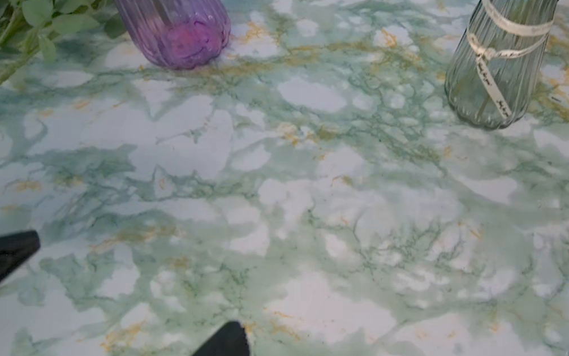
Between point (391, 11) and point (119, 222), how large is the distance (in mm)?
398

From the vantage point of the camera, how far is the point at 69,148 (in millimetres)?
483

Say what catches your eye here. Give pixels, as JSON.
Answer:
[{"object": "clear vase", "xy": [511, 29]}]

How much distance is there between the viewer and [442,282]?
1.136 ft

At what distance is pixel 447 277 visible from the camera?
1.138 feet

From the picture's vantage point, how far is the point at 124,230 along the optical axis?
0.430 m

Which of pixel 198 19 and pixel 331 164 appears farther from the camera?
pixel 198 19

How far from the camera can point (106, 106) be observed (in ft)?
1.642

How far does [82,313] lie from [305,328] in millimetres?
190

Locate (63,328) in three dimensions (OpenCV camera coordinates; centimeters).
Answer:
(-17.1, 11.2, 40.2)

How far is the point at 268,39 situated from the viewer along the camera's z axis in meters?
0.511

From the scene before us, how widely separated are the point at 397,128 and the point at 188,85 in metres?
0.255

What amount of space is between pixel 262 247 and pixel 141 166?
15.7 centimetres

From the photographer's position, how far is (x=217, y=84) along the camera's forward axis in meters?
0.492

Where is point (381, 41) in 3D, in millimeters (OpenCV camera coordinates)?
(129, -172, 481)

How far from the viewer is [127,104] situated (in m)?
0.497

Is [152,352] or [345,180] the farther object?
[345,180]

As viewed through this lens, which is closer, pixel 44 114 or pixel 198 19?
pixel 198 19
